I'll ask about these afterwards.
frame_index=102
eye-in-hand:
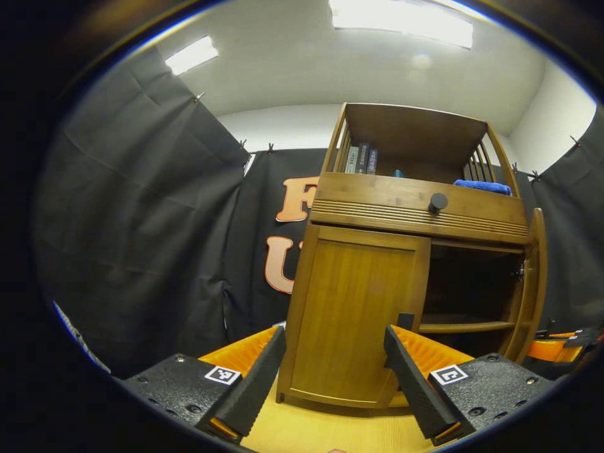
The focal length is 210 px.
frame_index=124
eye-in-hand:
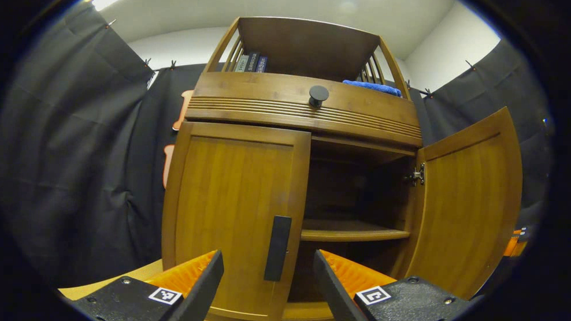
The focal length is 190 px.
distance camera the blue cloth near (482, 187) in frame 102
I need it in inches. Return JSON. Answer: {"estimate_in": 13.7}
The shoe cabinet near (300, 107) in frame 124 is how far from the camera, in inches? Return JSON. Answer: {"estimate_in": 14.2}
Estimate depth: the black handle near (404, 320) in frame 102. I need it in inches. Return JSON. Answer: {"estimate_in": 11.5}
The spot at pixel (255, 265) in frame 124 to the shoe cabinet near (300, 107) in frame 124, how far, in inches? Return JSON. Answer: {"estimate_in": 14.4}
